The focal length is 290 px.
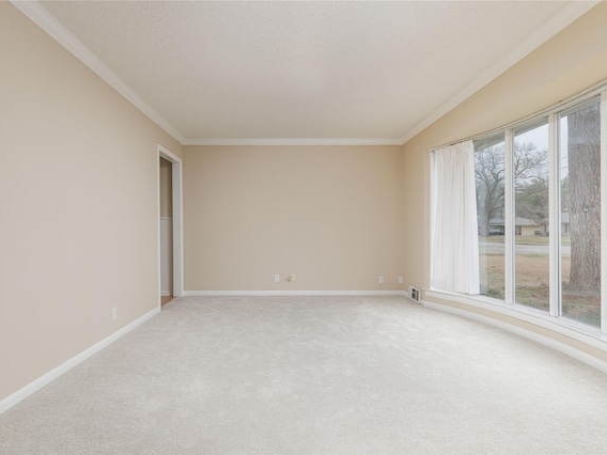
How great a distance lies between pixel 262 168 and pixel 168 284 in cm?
267

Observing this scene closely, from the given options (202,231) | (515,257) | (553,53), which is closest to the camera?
(553,53)

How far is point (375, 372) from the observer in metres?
2.37

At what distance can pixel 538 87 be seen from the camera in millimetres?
2534

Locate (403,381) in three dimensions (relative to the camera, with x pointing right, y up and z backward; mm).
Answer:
(747, -1166, -2226)

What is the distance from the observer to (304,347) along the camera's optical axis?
9.34ft

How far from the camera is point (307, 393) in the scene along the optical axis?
2.04 m

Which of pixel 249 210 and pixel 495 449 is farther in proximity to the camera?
pixel 249 210

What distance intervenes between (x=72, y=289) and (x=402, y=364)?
2887 millimetres

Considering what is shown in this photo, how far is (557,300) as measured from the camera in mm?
3034

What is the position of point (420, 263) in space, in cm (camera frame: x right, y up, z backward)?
(185, -57, -470)

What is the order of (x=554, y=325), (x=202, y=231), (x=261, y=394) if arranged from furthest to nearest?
(x=202, y=231), (x=554, y=325), (x=261, y=394)

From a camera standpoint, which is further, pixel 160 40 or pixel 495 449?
pixel 160 40

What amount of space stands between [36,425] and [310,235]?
4.05m

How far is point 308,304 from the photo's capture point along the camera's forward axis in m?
4.49

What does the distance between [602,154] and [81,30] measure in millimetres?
4392

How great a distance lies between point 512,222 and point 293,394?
3.18 m

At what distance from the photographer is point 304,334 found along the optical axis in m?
3.20

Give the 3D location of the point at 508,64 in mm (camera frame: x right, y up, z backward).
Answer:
(1887, 1512, -2784)

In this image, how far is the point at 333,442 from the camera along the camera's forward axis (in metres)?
1.58

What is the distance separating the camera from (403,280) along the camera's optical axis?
518cm

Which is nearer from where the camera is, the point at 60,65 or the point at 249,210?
the point at 60,65

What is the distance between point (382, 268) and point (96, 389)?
4328 mm
